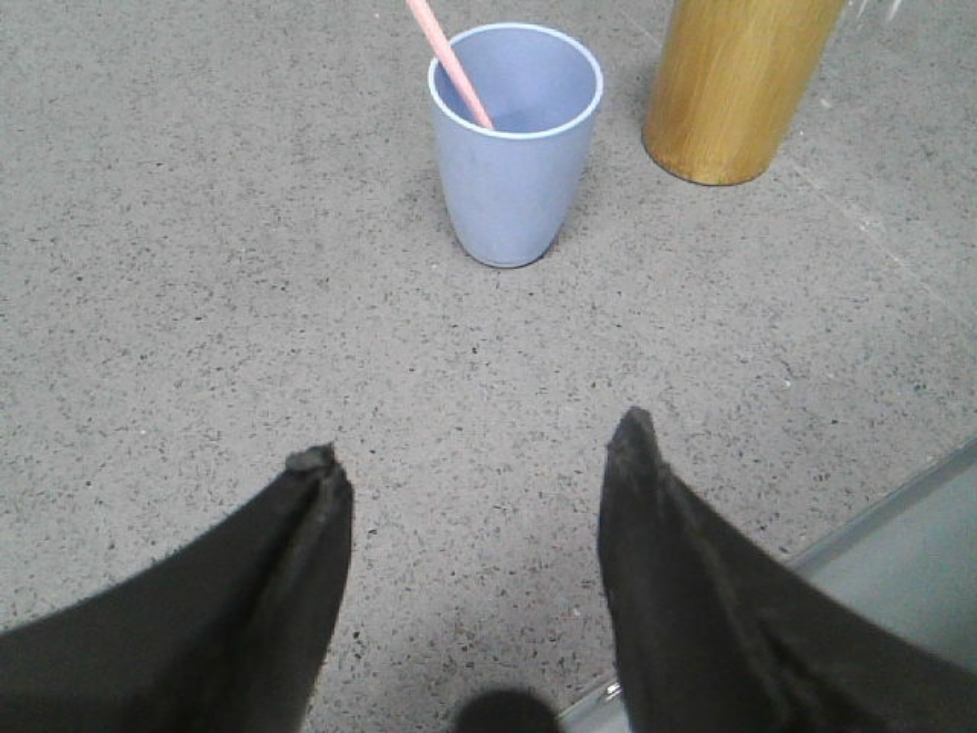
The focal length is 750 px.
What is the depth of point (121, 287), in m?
0.397
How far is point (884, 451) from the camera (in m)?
0.353
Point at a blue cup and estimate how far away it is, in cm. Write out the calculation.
Location: (510, 176)
Edges: (438, 145), (588, 145)
Size in the image = 588 - 438 = 150 px
Physical size ≈ 6.7 cm
Depth = focal length × physical size / size in the image = 750 × 6.7 / 150 = 33.5 cm
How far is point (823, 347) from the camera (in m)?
0.385
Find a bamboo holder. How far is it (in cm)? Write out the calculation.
Location: (741, 57)
Edges: (662, 63), (799, 99)
Size in the image = √((799 - 662)² + (99 - 63)²) = 142 px
Physical size ≈ 7.6 cm
Depth = focal length × physical size / size in the image = 750 × 7.6 / 142 = 40.1 cm
